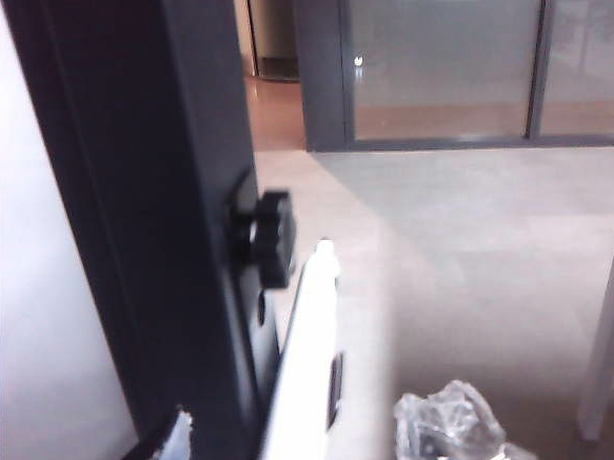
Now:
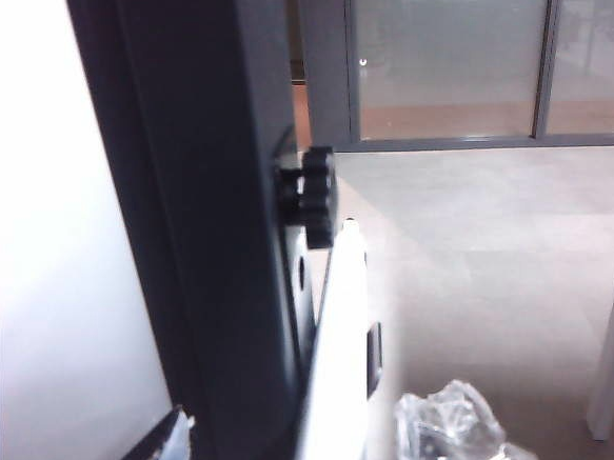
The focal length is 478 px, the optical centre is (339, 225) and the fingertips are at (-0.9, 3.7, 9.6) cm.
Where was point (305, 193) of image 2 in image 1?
[257, 240]
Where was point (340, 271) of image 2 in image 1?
[310, 296]
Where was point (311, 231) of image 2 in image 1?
[264, 273]
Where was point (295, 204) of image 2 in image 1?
[247, 249]
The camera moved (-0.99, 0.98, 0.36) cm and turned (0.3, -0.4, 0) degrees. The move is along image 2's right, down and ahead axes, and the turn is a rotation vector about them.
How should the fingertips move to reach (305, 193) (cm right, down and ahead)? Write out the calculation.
Match in image 1: (257, 240)
Lens distortion: small
Corrected for the turn = (257, 240) rotated by (-0.3, 0.4, 0) degrees = (260, 242)
Parallax in y = 242 - 193 = 49 px
Pixels from centre = 242 - 225 = 17 px
Depth = (focal length · move down - pixels from centre · move ahead) / parallax = (478 · 0.98 - 17 · 0.36) / 49 = (468.44 - 6.12) / 49 = 462.32 / 49 = 9.4 cm
Right of the camera = (x - centre x) · depth / focal length = (305 - 339) · 9.4 / 478 = -0.7 cm
Down from the camera = (y - centre y) · depth / focal length = (193 - 225) · 9.4 / 478 = -0.6 cm
From the fingertips = (right, down, depth) - fingertips = (-0.7, -0.6, 9.4) - (-0.9, 3.7, 9.6) = (0.2, -4.3, -0.2) cm
Between the fingers? no
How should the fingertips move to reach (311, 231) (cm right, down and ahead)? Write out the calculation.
Match in image 1: (264, 273)
Lens distortion: small
Corrected for the turn = (264, 273) rotated by (-0.3, 0.4, 0) degrees = (267, 275)
Parallax in x = 267 - 311 = -44 px
Pixels from centre = 267 - 339 = -72 px
Depth = (focal length · move right - pixels from centre · move ahead) / parallax = (478 · (-0.99) - (-72) · 0.36) / (-44) = (-473.22 - (-25.92)) / (-44) = -447.3 / (-44) = 10.2 cm
Right of the camera = (x - centre x) · depth / focal length = (311 - 339) · 10.2 / 478 = -0.6 cm
Down from the camera = (y - centre y) · depth / focal length = (231 - 225) · 10.2 / 478 = 0.1 cm
From the fingertips = (right, down, depth) - fingertips = (-0.6, 0.1, 10.2) - (-0.9, 3.7, 9.6) = (0.3, -3.6, 0.6) cm
Between the fingers? no
